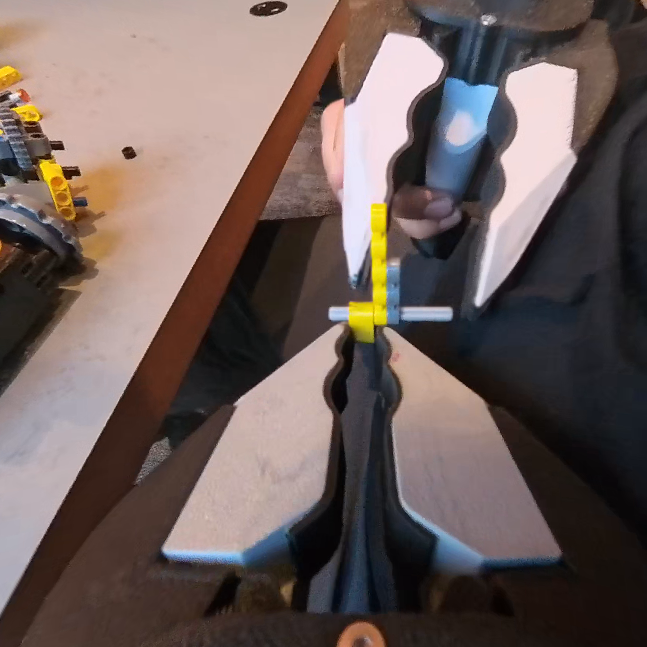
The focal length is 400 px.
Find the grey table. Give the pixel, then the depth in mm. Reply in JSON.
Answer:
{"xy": [154, 105], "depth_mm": 324}

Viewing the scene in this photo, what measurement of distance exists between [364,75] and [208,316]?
0.446 ft

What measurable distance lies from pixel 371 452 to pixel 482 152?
6.11 inches

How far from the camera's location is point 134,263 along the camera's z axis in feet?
0.725

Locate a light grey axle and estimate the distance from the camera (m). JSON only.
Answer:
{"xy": [426, 313], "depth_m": 0.128}

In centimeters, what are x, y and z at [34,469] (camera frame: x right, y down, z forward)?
(-10.6, 5.6, 15.7)

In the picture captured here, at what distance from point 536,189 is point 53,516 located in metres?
0.192

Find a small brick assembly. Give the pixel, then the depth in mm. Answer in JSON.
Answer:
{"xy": [376, 290], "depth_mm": 126}

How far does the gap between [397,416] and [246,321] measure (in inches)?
12.22

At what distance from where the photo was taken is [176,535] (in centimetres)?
6.6

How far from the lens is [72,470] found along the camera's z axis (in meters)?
0.154

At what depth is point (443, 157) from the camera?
0.182m

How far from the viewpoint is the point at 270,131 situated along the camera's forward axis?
0.943ft

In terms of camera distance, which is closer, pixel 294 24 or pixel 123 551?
pixel 123 551

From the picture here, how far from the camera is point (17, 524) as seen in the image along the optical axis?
5.69 inches

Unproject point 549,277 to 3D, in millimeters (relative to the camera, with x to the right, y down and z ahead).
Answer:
(84, -16, 143)

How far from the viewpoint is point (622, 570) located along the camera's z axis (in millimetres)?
54

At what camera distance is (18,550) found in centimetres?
13.9
